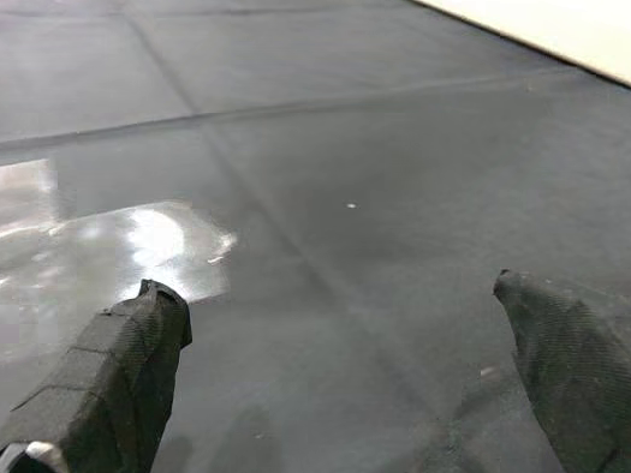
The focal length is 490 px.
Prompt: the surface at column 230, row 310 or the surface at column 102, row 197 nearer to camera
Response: surface at column 230, row 310

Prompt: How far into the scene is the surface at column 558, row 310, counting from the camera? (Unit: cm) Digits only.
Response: 8.4

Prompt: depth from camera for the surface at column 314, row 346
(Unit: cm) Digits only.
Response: 16.1

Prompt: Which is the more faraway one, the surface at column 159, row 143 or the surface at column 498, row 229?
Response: surface at column 159, row 143

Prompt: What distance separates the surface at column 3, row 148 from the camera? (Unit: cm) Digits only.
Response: 24.4

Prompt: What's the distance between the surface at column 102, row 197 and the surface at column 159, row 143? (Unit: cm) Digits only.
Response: 5.5

